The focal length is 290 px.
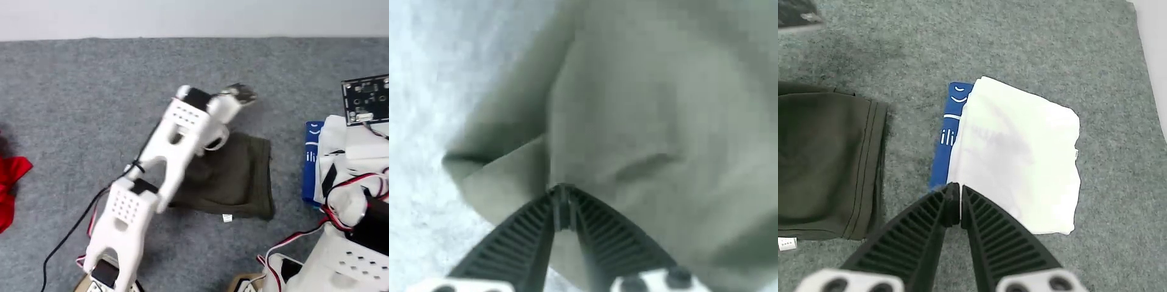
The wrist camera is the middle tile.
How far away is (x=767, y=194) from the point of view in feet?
0.452

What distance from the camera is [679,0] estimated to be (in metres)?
0.122

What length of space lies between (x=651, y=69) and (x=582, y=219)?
72mm

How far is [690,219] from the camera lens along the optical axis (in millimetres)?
146

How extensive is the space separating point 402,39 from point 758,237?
20.1 centimetres

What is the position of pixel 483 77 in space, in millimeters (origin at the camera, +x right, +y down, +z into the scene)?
(-51, -35, 147)

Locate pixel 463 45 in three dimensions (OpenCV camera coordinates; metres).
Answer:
(-0.059, -0.049, 0.142)

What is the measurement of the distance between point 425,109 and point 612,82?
0.326 ft

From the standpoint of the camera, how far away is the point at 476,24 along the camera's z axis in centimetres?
13.9

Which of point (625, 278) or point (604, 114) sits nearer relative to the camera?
point (625, 278)

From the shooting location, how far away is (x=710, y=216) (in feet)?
0.473

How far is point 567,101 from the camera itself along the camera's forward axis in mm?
133

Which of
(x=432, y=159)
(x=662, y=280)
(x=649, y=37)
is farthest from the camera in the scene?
(x=432, y=159)

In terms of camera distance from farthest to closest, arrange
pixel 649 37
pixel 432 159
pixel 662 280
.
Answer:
pixel 432 159
pixel 649 37
pixel 662 280

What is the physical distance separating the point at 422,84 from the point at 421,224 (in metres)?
0.085

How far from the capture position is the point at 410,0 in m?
0.137

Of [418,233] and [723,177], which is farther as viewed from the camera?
[418,233]

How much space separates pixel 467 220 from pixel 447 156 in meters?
0.042

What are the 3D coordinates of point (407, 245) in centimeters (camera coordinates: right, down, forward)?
(-11.1, 6.3, 18.2)

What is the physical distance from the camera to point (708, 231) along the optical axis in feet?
0.477

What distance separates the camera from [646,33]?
0.126 meters

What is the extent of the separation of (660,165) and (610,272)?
71 mm
